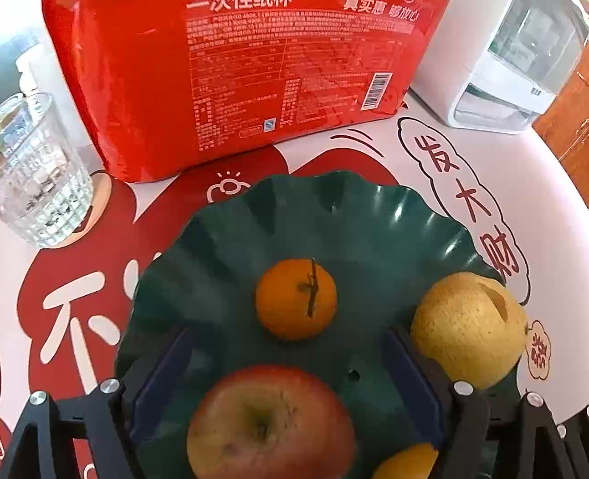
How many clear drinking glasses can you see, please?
Just one.
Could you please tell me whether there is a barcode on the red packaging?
Yes, there is.
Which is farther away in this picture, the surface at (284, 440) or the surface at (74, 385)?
The surface at (74, 385)
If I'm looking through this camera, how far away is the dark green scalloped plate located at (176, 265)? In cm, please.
Approximately 13 cm
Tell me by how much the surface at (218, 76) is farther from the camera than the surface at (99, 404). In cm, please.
Approximately 8 cm
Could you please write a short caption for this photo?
A gripper reaches over a dark green plate holding several round, fruit-like items.
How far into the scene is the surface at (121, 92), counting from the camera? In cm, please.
Approximately 11 cm
